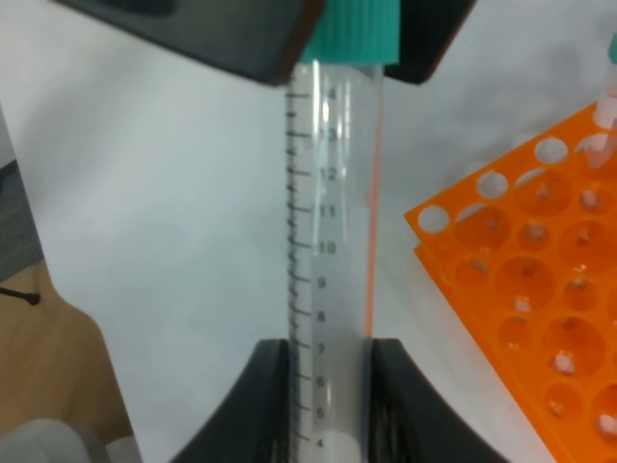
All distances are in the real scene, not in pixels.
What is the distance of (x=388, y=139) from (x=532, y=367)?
157 millimetres

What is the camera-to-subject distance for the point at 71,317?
41.47 inches

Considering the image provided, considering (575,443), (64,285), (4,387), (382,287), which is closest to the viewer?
(575,443)

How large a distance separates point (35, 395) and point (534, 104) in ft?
3.217

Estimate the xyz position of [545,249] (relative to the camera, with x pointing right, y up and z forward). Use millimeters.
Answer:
(114, -8, 289)

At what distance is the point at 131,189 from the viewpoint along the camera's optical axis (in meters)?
0.421

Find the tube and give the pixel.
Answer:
(333,242)

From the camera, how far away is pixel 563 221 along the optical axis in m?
0.291

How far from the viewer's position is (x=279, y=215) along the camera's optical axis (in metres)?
0.381

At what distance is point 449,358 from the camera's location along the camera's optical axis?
12.42 inches

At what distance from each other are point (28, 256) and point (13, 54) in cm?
83.3

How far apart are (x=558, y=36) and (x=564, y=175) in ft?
0.339

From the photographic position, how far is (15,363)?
1060 millimetres

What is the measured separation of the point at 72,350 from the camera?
3.386 feet

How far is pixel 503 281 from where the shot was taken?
294 millimetres

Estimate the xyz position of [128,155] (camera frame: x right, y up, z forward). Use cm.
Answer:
(-13.3, 5.6, 43.2)

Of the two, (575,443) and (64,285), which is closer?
(575,443)
